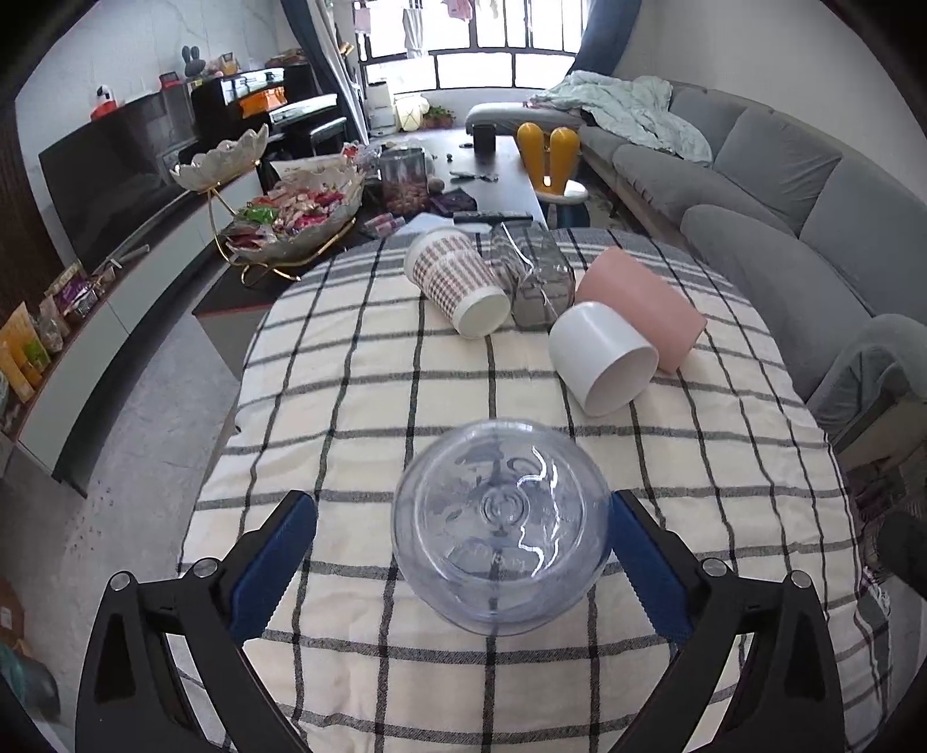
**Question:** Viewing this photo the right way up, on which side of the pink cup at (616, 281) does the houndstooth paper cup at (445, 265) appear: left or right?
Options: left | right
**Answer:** left

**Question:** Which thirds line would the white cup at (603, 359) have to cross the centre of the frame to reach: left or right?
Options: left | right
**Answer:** left

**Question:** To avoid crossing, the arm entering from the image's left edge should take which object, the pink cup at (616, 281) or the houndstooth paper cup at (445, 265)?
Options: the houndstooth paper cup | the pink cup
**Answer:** the houndstooth paper cup

